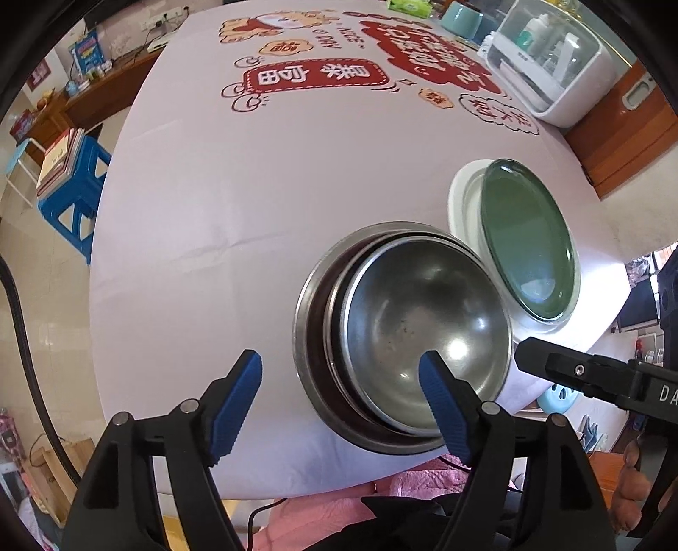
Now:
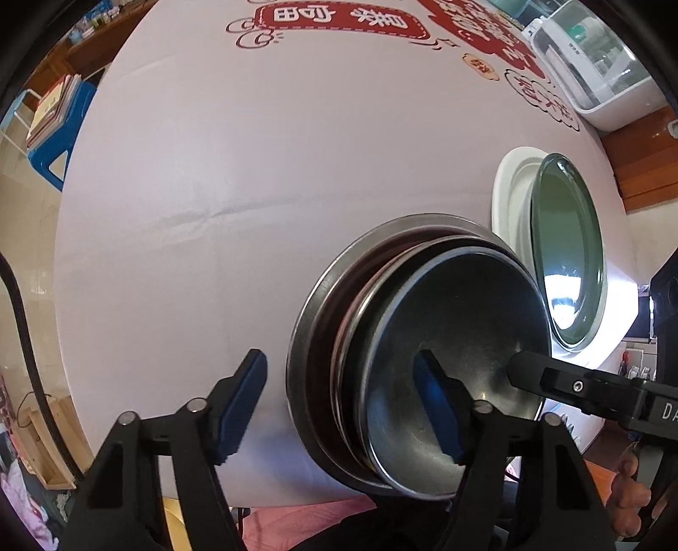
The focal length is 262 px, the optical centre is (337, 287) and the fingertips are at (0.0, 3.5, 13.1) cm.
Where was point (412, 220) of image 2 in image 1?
[374, 228]
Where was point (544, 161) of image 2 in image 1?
[489, 167]
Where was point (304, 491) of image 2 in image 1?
[331, 476]
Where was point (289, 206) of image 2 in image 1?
[285, 236]
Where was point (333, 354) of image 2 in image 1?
[324, 342]
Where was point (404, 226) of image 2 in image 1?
[368, 233]
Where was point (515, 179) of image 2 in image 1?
[469, 192]
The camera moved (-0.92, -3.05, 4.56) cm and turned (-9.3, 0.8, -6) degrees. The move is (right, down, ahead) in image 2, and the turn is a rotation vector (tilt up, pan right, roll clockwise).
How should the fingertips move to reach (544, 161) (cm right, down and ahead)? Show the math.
In image 1: (489, 167)
Lens distortion: too large to triangulate
Depth by eye: about 14.0 cm
Right of the camera: about 16.5 cm
Down from the camera: about -10.1 cm
Offset = (right, down, depth) - fingertips = (16.5, -10.1, 14.0) - (0.0, 3.5, 13.1) = (16.5, -13.6, 0.9) cm
Between the fingers? no
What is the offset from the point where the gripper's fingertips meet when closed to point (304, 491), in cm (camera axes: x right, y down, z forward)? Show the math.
In image 1: (331, 476)
Lens distortion: too large to triangulate
Depth by eye: about 14.9 cm
Right of the camera: about -2.5 cm
Down from the camera: about 15.0 cm
Offset = (right, down, depth) - fingertips = (-2.5, 15.0, 14.9) - (0.0, 3.5, 13.1) = (-2.5, 11.5, 1.8) cm
Between the fingers? no
